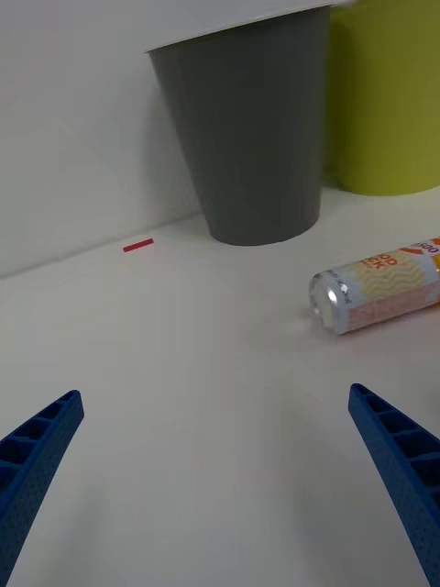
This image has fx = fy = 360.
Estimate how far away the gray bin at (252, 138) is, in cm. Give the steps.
Actual size ≈ 23.1 cm
Opposite edges: (238, 25), (295, 236)
Size in the image = √((295 - 238)² + (236 - 25)²) = 219 px
Distance from the camera = focal length · actual size / size in the image = 360 · 23.1 / 219 = 38.0 cm
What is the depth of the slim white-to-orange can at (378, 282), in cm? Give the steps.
Actual size ≈ 5.0 cm
Opposite edges: (371, 258), (389, 319)
Size in the image = √((389 - 371)² + (319 - 258)²) = 64 px
Distance from the camera = focal length · actual size / size in the image = 360 · 5.0 / 64 = 28.1 cm
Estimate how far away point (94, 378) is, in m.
0.32
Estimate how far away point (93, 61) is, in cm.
44.6
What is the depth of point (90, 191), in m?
0.52
